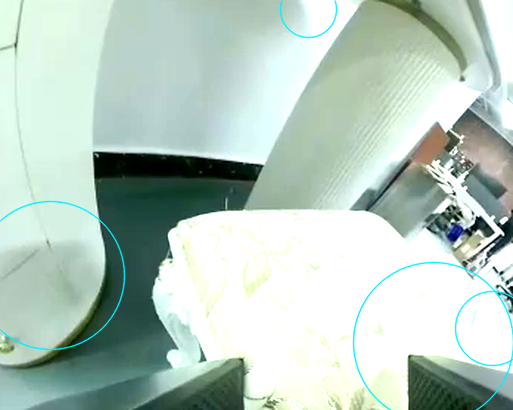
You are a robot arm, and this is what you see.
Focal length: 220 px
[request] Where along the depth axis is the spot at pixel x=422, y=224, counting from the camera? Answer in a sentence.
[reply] The camera sees the spot at pixel x=422, y=224 at a depth of 3.9 feet.
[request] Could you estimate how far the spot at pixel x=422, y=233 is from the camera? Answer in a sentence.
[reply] The depth of the spot at pixel x=422, y=233 is 7.4 feet.
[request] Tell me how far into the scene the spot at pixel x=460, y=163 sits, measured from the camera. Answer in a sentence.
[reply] Relative to the camera, the spot at pixel x=460, y=163 sits at a depth of 7.9 feet.
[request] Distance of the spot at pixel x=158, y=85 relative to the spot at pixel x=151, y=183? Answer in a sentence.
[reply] From the spot at pixel x=151, y=183 to the spot at pixel x=158, y=85 it is 1.0 feet.
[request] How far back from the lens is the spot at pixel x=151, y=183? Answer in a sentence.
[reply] The spot at pixel x=151, y=183 lies at roughly 2.5 feet from the camera.
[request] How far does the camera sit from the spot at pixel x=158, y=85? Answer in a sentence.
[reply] Seen from the camera, the spot at pixel x=158, y=85 lies at a depth of 2.0 feet.
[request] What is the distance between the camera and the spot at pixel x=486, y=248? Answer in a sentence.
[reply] The range from the camera to the spot at pixel x=486, y=248 is 6.3 feet.
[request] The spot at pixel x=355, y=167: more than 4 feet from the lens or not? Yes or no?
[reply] no
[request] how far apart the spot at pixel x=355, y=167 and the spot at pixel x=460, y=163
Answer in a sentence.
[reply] The segment joining the spot at pixel x=355, y=167 and the spot at pixel x=460, y=163 has a length of 11.1 feet.
